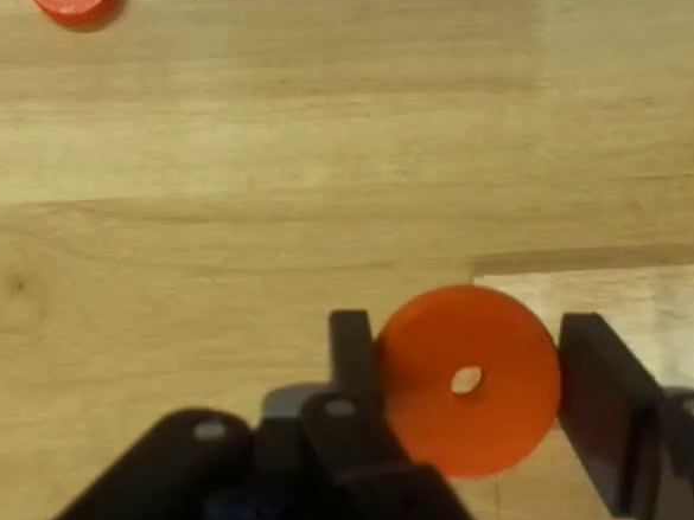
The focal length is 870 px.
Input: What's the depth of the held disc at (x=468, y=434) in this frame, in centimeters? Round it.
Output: Maybe 16 cm.
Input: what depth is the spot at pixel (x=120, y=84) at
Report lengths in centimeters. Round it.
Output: The spot at pixel (x=120, y=84) sits about 34 cm away.
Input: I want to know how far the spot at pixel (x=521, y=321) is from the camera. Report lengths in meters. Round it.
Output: It's 0.16 m away.
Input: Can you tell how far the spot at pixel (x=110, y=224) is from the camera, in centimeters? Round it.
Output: 34 cm from the camera.
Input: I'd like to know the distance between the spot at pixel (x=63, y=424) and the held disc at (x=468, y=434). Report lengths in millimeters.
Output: Just about 216 mm.
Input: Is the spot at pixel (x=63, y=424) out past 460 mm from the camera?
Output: no
